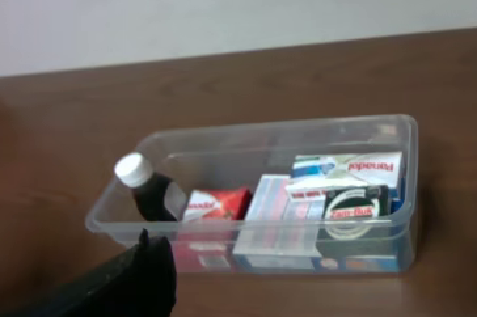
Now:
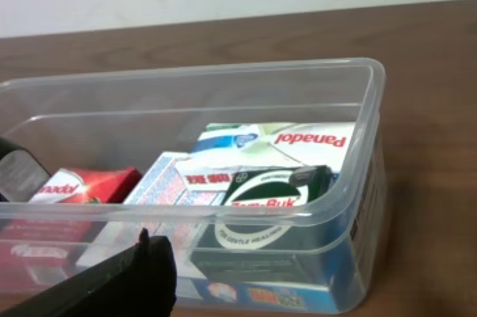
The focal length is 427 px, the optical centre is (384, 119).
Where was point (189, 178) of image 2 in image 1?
[293, 195]
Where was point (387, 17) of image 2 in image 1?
[397, 48]
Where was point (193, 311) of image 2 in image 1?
[305, 275]
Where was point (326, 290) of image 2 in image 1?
[394, 258]
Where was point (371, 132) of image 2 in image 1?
[414, 166]
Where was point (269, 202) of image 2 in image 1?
[355, 210]
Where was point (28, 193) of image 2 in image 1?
[181, 209]
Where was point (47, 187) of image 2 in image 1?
[193, 205]
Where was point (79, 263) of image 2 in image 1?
[234, 252]
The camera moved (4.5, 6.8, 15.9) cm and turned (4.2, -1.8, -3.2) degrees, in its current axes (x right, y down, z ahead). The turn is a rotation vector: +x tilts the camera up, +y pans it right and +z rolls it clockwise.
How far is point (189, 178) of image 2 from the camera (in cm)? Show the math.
In image 1: (293, 195)
Lens distortion: small
Corrected for the turn = (293, 195) rotated by (-4.2, 1.8, 3.2) degrees = (301, 222)
Shift in x = 301 − 189 = 112 px
Pixels from centre = 301 − 384 = -83 px
Depth = (focal length × move right − pixels from centre × move ahead) ÷ shift = (427 × 4.5 − (-83) × 15.9) ÷ 112 = (1921.5 − (-1319.7)) ÷ 112 = 3241.2 ÷ 112 = 28.9 cm
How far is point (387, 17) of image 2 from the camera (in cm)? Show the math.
In image 1: (397, 48)
Lens distortion: small
Corrected for the turn = (397, 48) rotated by (-4.2, 1.8, 3.2) degrees = (413, 81)
Shift in y = 81 − 17 = 64 px
Pixels from centre = 81 − 119 = -38 px
Depth = (focal length × move down − pixels from centre × move ahead) ÷ shift = (427 × 6.8 − (-38) × 15.9) ÷ 64 = (2903.6 − (-604.2)) ÷ 64 = 3507.8 ÷ 64 = 54.8 cm
